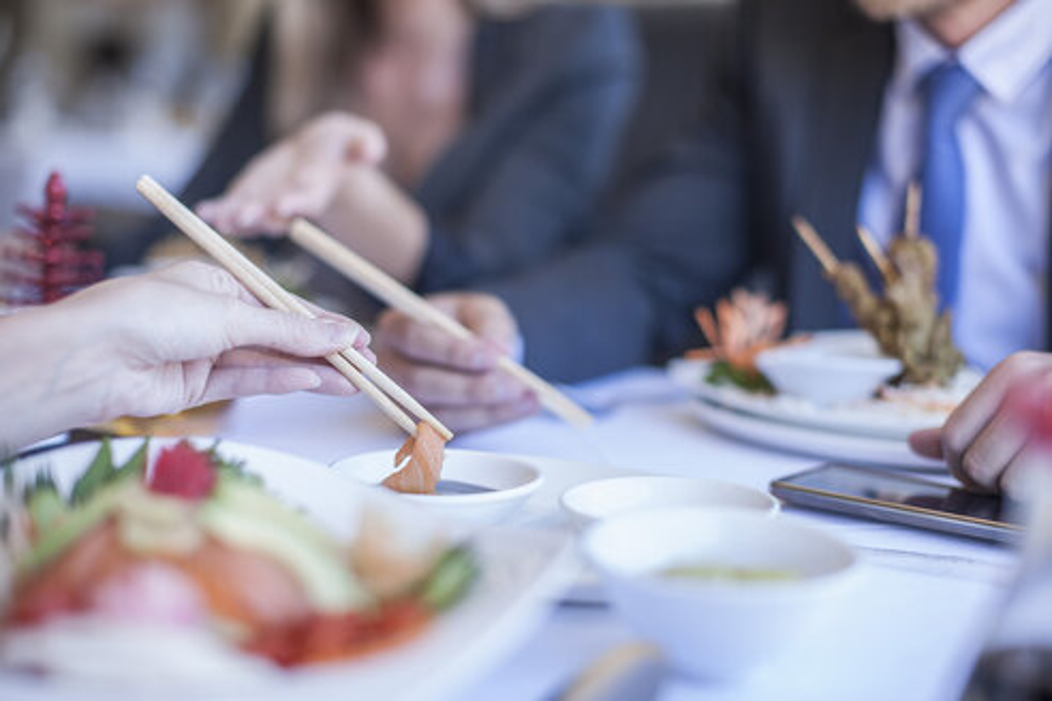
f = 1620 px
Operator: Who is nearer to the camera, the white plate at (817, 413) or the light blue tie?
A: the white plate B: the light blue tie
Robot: A
